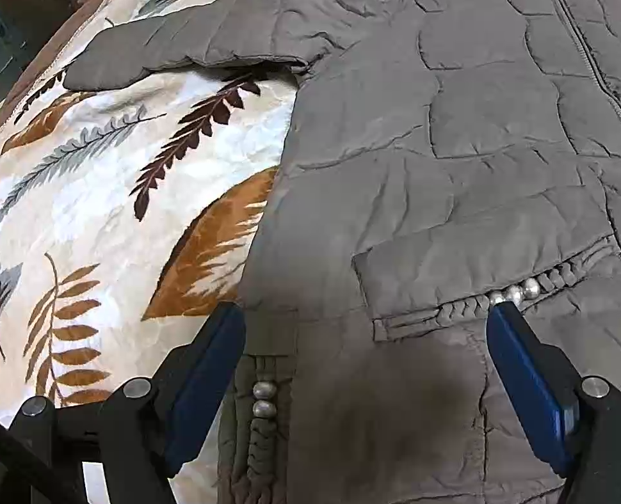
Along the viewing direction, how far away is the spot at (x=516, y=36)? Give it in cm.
28.2 cm
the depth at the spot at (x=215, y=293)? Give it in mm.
253 mm
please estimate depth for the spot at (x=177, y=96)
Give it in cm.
37.0 cm
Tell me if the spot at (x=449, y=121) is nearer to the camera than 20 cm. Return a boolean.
false
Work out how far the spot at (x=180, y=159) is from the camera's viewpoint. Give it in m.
0.326 m
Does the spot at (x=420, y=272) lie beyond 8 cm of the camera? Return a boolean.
true
